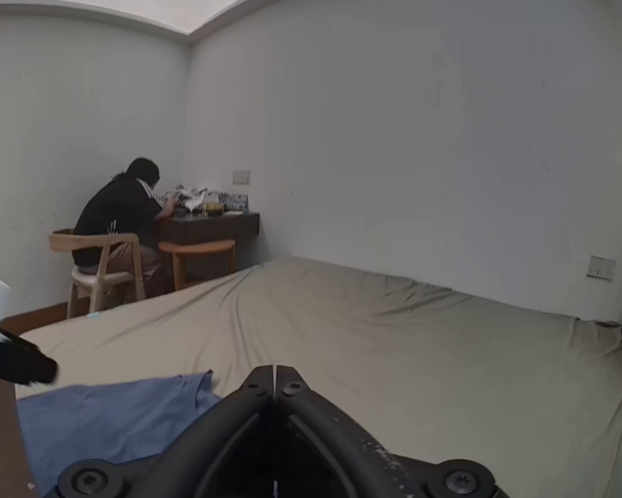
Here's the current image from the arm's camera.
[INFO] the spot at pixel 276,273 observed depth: 1.32 m
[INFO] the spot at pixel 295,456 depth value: 0.07 m
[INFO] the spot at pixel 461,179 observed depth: 1.10 m
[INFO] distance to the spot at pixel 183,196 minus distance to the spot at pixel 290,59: 0.33 m
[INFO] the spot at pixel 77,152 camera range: 1.32 m
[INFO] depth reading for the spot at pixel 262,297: 1.01 m
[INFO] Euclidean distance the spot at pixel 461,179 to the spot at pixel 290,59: 1.23 m
